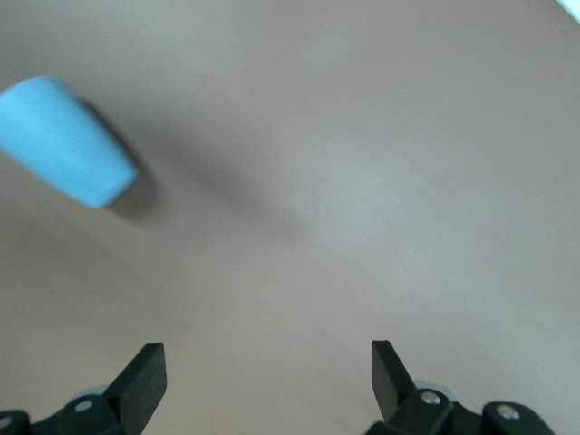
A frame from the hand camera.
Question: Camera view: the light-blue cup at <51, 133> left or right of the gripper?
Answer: Left!

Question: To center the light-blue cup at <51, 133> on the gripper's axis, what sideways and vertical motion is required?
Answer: 18.1 cm to the left, 11.4 cm up.

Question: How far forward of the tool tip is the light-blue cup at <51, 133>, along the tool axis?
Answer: About 13.0 cm.

